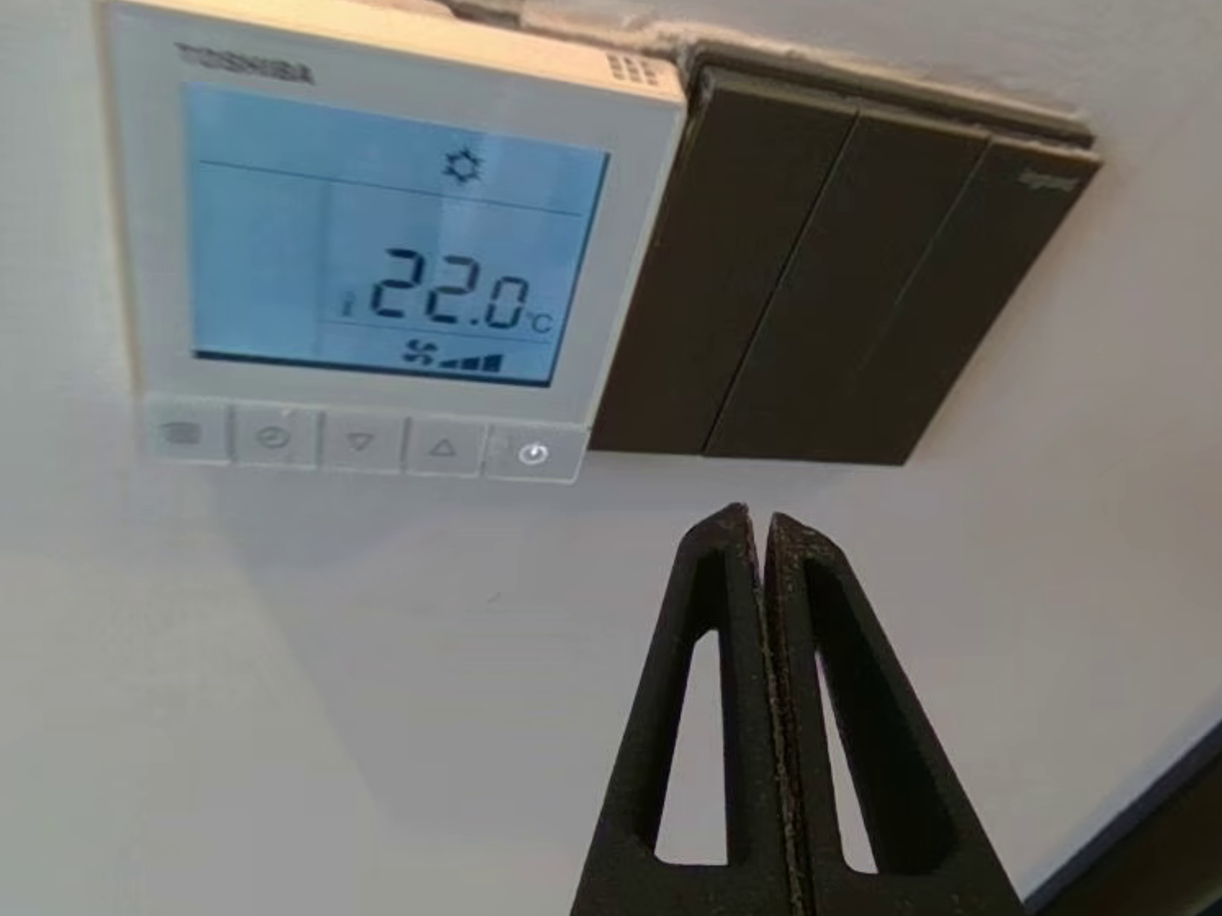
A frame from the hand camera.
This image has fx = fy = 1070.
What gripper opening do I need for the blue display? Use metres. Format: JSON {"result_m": 0.062}
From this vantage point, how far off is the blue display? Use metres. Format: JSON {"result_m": 0.171}
